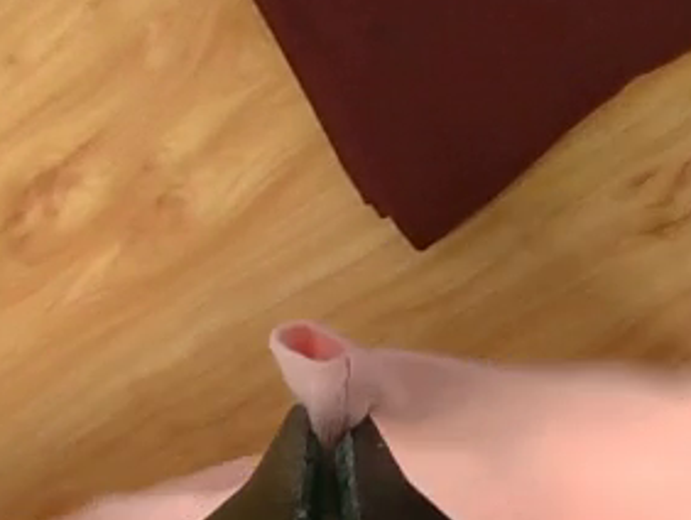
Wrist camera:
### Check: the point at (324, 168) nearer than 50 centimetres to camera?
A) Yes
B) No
A)

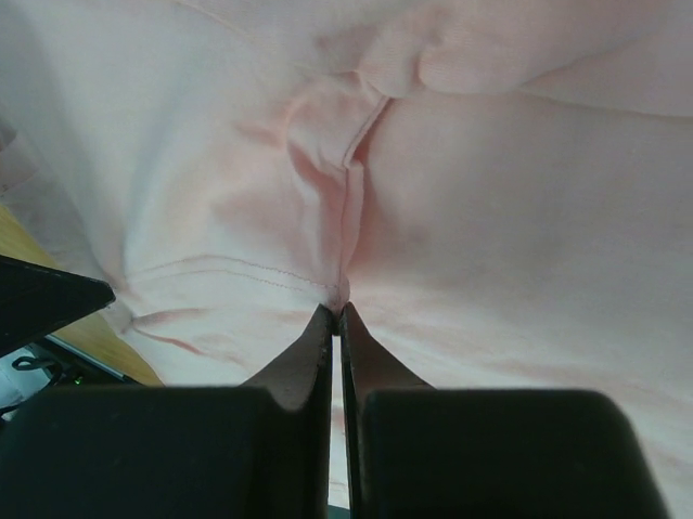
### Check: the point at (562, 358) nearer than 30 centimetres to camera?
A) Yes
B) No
A)

